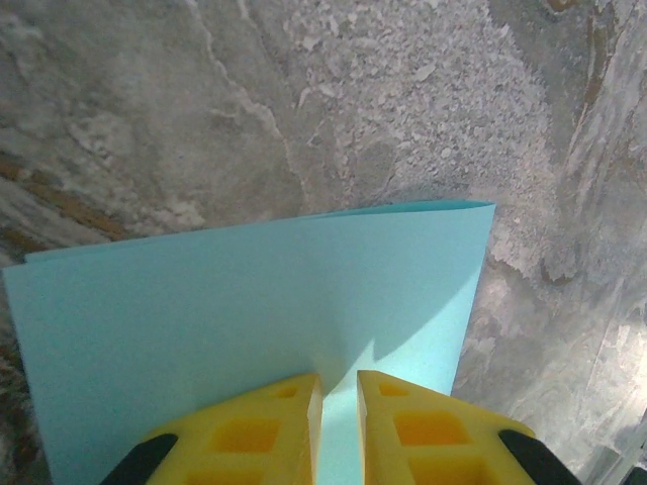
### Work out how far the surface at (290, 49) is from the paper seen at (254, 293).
approximately 1.7 inches

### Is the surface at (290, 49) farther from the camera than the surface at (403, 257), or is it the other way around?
the surface at (403, 257)

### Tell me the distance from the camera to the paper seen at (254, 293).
approximately 2.9 inches

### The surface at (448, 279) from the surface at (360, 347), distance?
approximately 1.3 inches

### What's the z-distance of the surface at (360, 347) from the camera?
approximately 3.8 inches

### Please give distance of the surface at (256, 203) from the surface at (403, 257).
approximately 1.7 inches

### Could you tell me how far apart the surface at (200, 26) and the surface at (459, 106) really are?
approximately 2.5 inches

